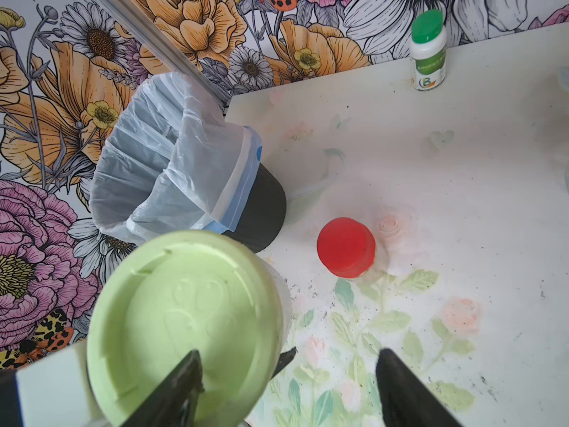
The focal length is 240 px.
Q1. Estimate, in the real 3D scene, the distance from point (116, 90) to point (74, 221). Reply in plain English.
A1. The direct distance between point (116, 90) and point (74, 221) works out to 11.6 inches.

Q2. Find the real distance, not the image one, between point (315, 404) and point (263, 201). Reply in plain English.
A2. Going straight from point (315, 404) to point (263, 201) covers 12.8 inches.

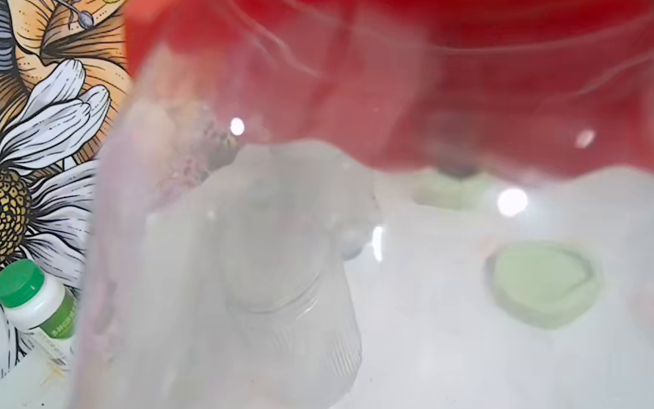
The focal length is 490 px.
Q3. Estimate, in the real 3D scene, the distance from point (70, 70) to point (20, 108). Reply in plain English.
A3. The direct distance between point (70, 70) and point (20, 108) works out to 2.3 inches.

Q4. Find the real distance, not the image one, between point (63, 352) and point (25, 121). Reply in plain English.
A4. Going straight from point (63, 352) to point (25, 121) covers 8.1 inches.

